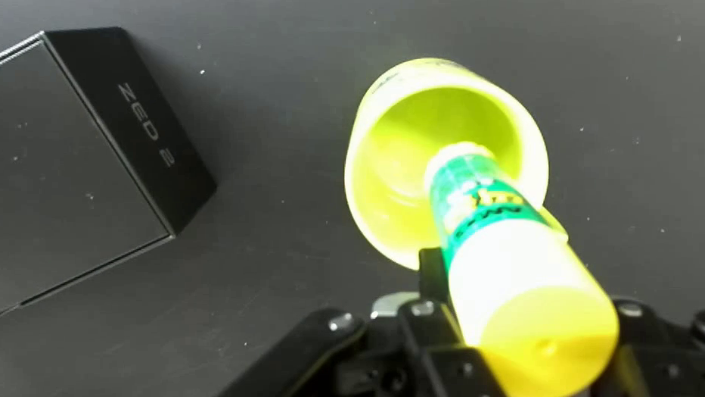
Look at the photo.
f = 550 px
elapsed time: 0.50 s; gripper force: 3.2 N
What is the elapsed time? The elapsed time is 0.50 s.
How far is the surface at (640, 272) from where the picture was taken? Answer in cm. Just the number. 35.4
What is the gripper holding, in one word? Glue
Determine whether the glue stick located at (489, 202) is positioned farther from the camera than the surface at (284, 296). no
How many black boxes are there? Just one
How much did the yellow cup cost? The photo can't tell me what the yellow cup cost.
